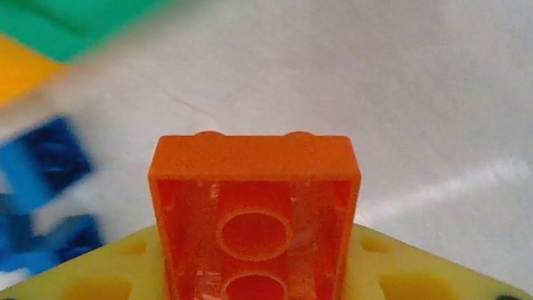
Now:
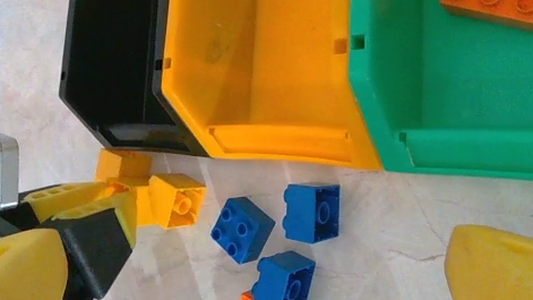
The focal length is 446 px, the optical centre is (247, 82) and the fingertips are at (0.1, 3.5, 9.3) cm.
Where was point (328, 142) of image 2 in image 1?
out of view
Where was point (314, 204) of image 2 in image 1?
[29, 156]
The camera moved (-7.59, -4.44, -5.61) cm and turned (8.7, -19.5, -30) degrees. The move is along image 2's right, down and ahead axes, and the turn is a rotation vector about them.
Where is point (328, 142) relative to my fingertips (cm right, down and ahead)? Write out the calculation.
Same point in image 1: out of view, so can't triangulate
Depth by eye ~ 23.9 cm
Right of the camera = (x - centre x) * depth / focal length = (328 - 247) * 23.9 / 446 = 4.3 cm
Down from the camera = (y - centre y) * depth / focal length = (142 - 82) * 23.9 / 446 = 3.2 cm
Offset = (right, down, depth) - fingertips = (4.3, 3.2, 23.9) - (0.1, 3.5, 9.3) = (4.2, -0.3, 14.6) cm
If I closed now, would that point be between the fingertips? no
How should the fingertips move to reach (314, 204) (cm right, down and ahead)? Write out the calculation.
Same point in image 1: (29, 156)
Lens distortion: small
Without the rotation = (29, 156) rotated by (-8.7, 19.5, 30) degrees = (165, 140)
Shift in x = 165 - 314 = -149 px
Pixels from centre = 165 - 247 = -82 px
Depth = (focal length * move right - pixels from centre * move ahead) / shift = (446 * (-7.59) - (-82) * (-5.61)) / (-149) = (-3385.14 - 460.02) / (-149) = -3845.16 / (-149) = 25.8 cm
Right of the camera = (x - centre x) * depth / focal length = (314 - 247) * 25.8 / 446 = 3.9 cm
Down from the camera = (y - centre y) * depth / focal length = (204 - 82) * 25.8 / 446 = 7.1 cm
Offset = (right, down, depth) - fingertips = (3.9, 7.1, 25.8) - (0.1, 3.5, 9.3) = (3.8, 3.6, 16.5) cm
If I closed now, would that point be between the fingertips? no
